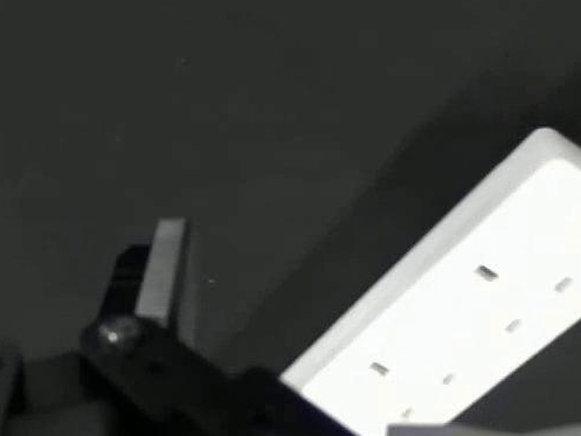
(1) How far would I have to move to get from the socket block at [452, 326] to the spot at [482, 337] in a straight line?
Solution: Around 0.011 m.
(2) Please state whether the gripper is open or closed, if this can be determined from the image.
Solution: Only one finger of the gripper is clearly visible, so its state cannot be determined with certainty.
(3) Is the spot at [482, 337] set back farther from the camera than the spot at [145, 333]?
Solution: yes
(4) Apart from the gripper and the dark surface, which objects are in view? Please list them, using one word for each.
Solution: Socket
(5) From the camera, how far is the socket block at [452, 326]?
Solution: Around 0.272 m.
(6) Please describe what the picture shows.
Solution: The picture shows a white electrical socket unit lying at an angle on a dark surface, with part of a dark gripper with a grey finger at the lower left.
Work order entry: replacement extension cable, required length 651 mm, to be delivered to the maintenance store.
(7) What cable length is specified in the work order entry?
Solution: The specified cable length is 651 mm.
